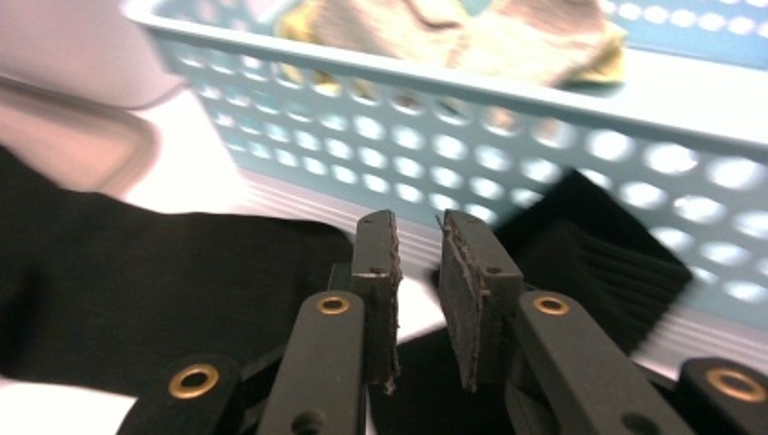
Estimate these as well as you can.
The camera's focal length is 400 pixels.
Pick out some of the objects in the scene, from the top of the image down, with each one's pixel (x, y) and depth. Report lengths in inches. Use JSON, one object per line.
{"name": "light blue plastic basket", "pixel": [415, 142], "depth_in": 5.4}
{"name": "black cloth", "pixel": [576, 241], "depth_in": 5.0}
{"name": "black cloth", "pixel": [98, 290], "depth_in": 6.2}

